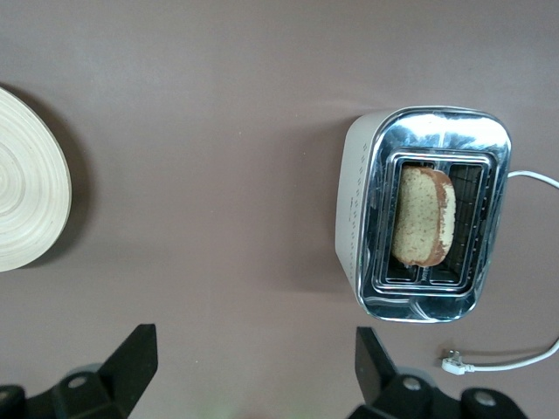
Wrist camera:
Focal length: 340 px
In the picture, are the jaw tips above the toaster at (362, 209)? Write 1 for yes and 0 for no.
0.
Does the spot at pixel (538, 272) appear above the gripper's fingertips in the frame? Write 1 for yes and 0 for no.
1.
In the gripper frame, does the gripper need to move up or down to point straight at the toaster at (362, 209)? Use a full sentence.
For pointing at the toaster at (362, 209), the required vertical shift in the gripper frame is up.
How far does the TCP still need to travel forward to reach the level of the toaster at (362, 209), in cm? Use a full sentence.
The toaster at (362, 209) lies ahead of the gripper tips, along the gripper axis, by 22 cm.
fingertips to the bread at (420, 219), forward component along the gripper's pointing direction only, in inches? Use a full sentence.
Moving straight along its axis, the tool tip reaches the level of the bread at (420, 219) after 7 in.
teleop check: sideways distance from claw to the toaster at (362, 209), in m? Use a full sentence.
Taken left-right from the claw, the toaster at (362, 209) is located 0.10 m right.
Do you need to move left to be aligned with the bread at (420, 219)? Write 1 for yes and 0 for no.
0
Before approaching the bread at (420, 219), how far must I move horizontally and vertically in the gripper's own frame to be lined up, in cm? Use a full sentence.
In the gripper's own frame, pointing the fingers straight at the bread at (420, 219) calls for a shift of 16 cm right and 3 cm up.
